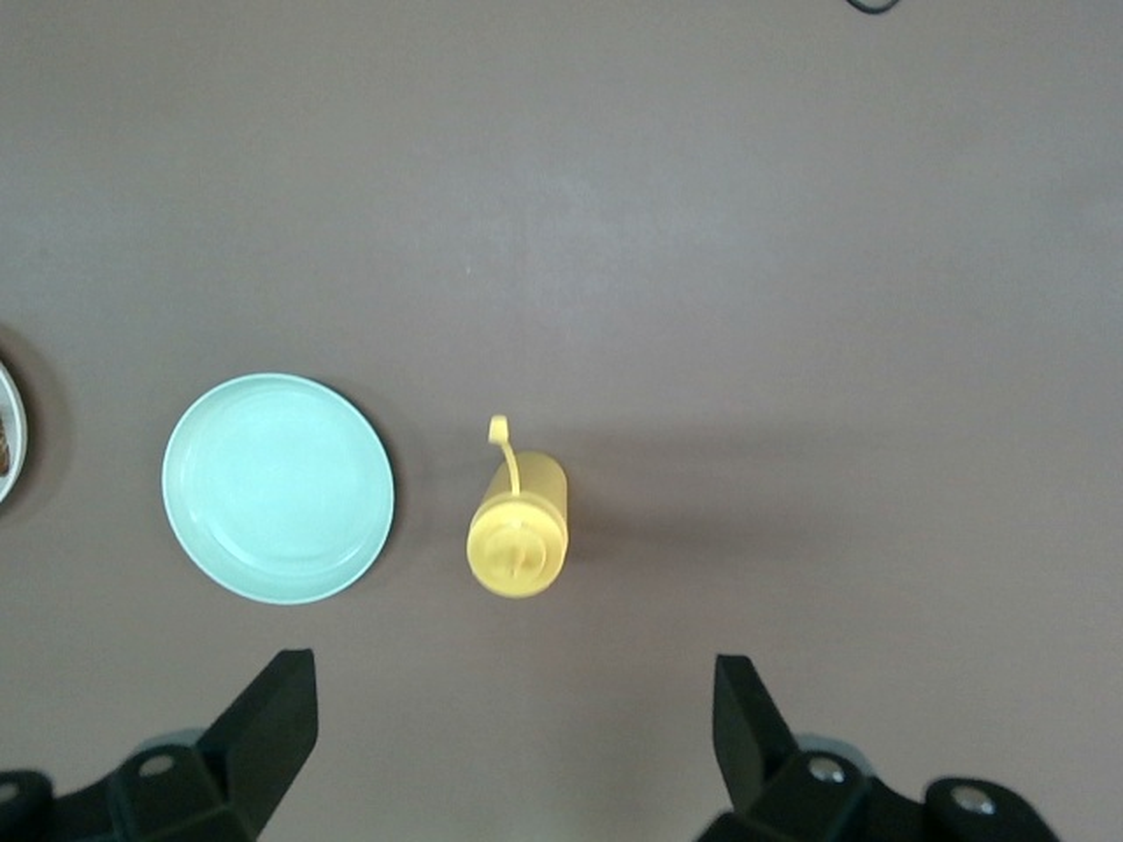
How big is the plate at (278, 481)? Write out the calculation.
Actual size: about 19.7 cm
Edges: (278, 374), (278, 602)
Size in pixels = 602 - 374 = 228 px
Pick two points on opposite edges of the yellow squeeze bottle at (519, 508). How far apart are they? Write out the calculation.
Actual size: about 5.4 cm
Edges: (482, 501), (566, 518)
Size in pixels = sqrt((566 - 482)^2 + (518 - 501)^2) = 86 px
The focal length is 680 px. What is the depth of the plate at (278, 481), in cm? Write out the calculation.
Depth = focal length * actual size / size in pixels = 680 * 19.7 / 228 = 58.8 cm
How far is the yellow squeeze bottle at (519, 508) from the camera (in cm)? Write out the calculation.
Depth = focal length * actual size / size in pixels = 680 * 5.4 / 86 = 42.7 cm
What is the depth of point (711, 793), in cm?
61.9
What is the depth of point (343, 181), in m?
0.553
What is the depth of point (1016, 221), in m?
0.536
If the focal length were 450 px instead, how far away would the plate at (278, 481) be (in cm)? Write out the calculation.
Depth = focal length * actual size / size in pixels = 450 * 19.7 / 228 = 38.9 cm
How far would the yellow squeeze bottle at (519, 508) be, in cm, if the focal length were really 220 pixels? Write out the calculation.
Depth = focal length * actual size / size in pixels = 220 * 5.4 / 86 = 13.8 cm
